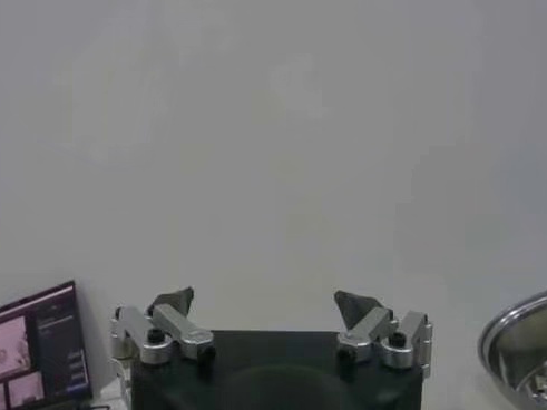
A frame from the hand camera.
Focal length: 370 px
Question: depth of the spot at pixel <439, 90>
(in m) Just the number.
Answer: 0.634

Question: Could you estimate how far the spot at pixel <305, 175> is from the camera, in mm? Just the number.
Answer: 688

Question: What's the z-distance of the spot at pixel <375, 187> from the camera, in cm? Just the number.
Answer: 66.3

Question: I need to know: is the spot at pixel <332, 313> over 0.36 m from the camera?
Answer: Yes.

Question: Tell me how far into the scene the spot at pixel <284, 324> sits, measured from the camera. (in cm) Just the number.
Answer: 70.2

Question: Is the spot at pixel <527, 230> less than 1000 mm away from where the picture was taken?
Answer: Yes.

